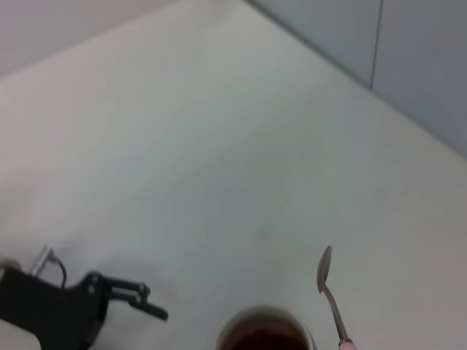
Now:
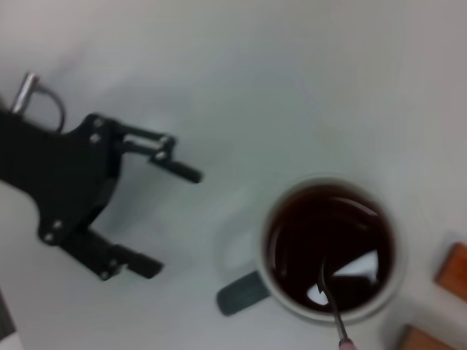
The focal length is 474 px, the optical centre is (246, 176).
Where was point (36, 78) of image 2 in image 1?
[51, 250]
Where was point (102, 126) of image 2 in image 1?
[97, 280]
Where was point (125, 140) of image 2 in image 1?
[113, 290]
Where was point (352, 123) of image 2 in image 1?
[283, 278]
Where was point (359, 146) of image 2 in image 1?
[289, 294]
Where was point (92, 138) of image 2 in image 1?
[89, 289]
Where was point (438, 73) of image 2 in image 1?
[339, 241]
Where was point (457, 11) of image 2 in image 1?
[347, 201]
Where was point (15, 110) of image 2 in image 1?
[34, 273]
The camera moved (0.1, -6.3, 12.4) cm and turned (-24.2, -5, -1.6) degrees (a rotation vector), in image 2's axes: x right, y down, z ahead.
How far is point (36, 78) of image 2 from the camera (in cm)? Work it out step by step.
Match in image 1: (51, 250)
Lens distortion: small
Without the rotation = (51, 250) rotated by (24.2, 5, 1.6) degrees = (95, 42)
Shift in x = 95 - 36 = 59 px
Pixels from centre = 95 - 246 = -151 px
Depth = (focal length * move right - pixels from centre * move ahead) / shift = (474 * 0.1 - (-151) * 12.4) / 59 = (47.4 - (-1872.4)) / 59 = 1919.8 / 59 = 32.5 cm
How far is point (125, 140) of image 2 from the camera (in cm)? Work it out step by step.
Match in image 1: (113, 290)
Lens distortion: small
Without the rotation = (113, 290) rotated by (24.2, 5, 1.6) degrees = (158, 83)
Shift in y = 83 - 140 = -57 px
Pixels from centre = 83 - 176 = -93 px
Depth = (focal length * move down - pixels from centre * move ahead) / shift = (474 * (-6.3) - (-93) * 12.4) / (-57) = (-2986.2 - (-1153.2)) / (-57) = -1833 / (-57) = 32.2 cm
